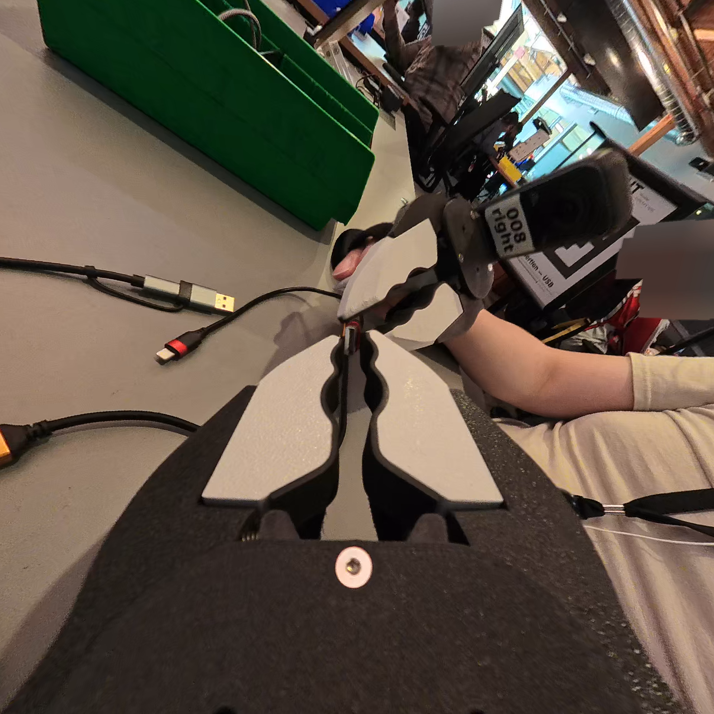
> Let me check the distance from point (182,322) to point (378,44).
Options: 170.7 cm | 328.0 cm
328.0 cm
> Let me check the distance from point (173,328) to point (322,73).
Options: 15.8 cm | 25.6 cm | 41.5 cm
41.5 cm
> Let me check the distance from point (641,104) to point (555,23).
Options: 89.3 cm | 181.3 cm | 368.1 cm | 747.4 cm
181.3 cm
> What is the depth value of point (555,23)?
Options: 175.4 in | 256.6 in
175.4 in
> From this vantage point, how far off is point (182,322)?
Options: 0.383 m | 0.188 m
0.188 m
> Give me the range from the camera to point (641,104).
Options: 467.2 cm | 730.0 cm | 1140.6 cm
467.2 cm
